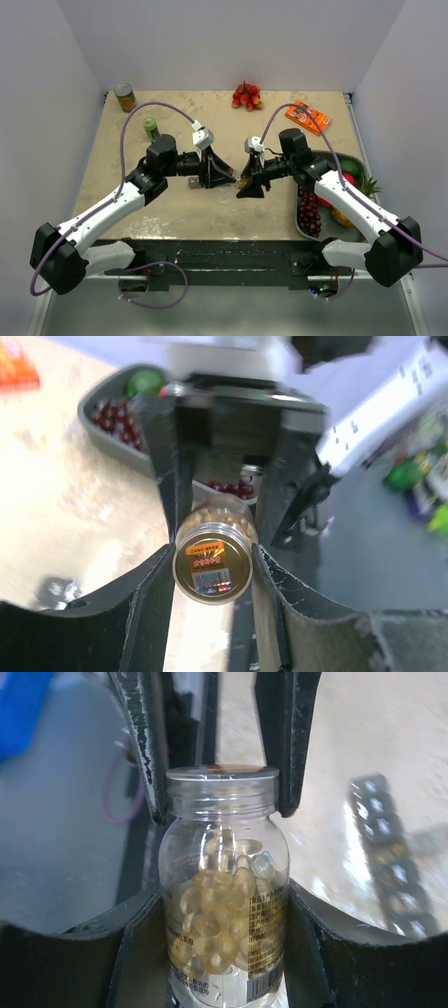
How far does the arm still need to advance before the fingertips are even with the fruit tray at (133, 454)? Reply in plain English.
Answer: Along where the gripper points, the separation between its tips and the fruit tray at (133, 454) is 10.5 inches.
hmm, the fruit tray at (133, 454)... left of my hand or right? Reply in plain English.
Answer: Measured against the claw, the fruit tray at (133, 454) lies left.
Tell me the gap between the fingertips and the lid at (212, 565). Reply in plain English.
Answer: The gap from the gripper tips to the lid at (212, 565) is around 0.6 inches.
